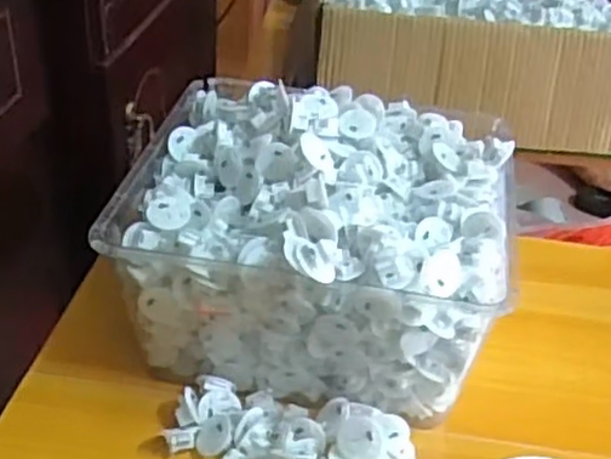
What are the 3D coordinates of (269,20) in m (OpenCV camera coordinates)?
(-0.054, -0.318, 1.220)

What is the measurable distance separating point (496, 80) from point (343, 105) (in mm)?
262

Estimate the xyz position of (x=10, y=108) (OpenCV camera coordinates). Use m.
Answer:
(-0.236, -0.096, 0.644)

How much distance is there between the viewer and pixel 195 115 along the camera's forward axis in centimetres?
74.2

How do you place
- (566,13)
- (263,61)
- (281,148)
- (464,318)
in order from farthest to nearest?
(263,61) > (566,13) > (281,148) > (464,318)

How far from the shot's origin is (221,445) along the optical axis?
0.590m

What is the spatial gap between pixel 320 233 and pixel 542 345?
282 millimetres

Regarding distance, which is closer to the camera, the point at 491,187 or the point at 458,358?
the point at 458,358

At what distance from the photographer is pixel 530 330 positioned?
2.382 feet

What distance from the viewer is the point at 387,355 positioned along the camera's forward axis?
59.6 centimetres

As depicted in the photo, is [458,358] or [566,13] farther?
[566,13]

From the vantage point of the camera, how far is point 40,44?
0.675 meters

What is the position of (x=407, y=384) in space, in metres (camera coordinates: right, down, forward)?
(0.079, 0.118, 0.609)

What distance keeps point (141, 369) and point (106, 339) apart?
4.5 cm

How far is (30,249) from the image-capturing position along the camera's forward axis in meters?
0.752

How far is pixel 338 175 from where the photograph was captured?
0.657 m

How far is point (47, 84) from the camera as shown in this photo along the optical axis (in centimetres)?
70.2

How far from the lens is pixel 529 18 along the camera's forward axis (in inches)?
35.84

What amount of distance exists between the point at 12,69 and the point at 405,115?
339mm

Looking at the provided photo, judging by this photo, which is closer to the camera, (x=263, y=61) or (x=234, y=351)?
(x=234, y=351)

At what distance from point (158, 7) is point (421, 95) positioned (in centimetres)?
30.5

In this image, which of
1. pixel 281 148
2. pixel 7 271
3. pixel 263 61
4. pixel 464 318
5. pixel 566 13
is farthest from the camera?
pixel 263 61
